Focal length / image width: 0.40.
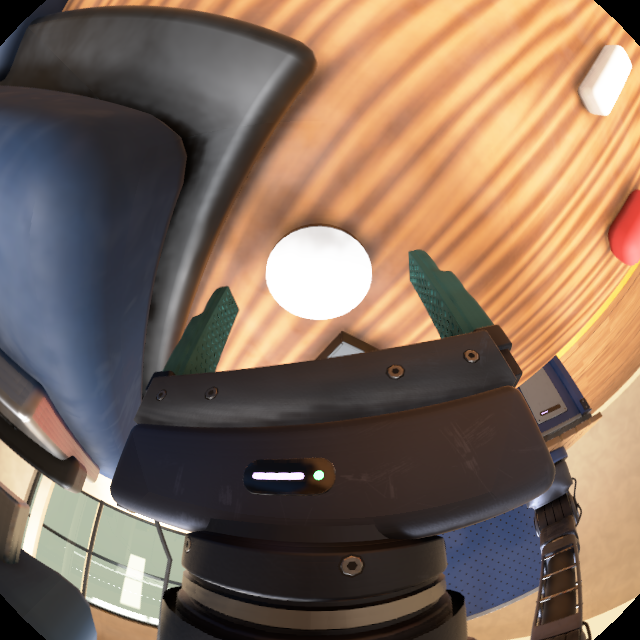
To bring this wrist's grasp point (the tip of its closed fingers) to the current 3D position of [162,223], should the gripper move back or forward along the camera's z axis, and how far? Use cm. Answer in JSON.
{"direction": "back", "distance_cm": 5.1}

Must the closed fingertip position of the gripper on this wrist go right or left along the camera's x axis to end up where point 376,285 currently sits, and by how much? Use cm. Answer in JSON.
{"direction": "right", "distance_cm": 4.7}

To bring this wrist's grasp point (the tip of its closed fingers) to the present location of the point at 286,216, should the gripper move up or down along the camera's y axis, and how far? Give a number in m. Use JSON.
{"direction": "up", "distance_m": 0.049}

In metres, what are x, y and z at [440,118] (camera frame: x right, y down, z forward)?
(0.080, -0.134, 0.118)

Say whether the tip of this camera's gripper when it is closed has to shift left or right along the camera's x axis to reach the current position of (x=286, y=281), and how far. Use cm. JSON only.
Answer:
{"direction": "left", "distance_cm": 2.4}

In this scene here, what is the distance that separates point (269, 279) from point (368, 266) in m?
0.075

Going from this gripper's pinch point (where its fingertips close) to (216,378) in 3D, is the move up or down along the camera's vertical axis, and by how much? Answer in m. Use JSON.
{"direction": "down", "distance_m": 0.041}

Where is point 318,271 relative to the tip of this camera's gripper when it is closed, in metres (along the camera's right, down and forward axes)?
(0.000, -0.012, 0.034)

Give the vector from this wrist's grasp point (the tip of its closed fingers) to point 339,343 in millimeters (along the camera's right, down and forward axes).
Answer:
(18, 44, 69)

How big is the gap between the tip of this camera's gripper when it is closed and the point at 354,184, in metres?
0.071

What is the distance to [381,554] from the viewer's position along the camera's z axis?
0.026 meters

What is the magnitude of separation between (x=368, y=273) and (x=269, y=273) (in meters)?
0.074

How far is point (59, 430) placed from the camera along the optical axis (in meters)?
0.089

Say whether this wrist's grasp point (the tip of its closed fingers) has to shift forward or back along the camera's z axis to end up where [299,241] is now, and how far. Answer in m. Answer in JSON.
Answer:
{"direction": "forward", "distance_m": 0.019}

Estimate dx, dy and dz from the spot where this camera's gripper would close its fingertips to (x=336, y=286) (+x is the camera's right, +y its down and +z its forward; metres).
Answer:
(0.014, -0.002, 0.042)

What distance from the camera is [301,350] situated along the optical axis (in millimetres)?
247

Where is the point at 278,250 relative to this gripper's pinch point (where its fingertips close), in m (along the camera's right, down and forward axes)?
(-0.028, -0.026, 0.023)

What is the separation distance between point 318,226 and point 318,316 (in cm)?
7.7

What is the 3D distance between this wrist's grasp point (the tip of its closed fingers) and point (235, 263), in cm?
7.8

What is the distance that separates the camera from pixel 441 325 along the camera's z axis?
0.340ft
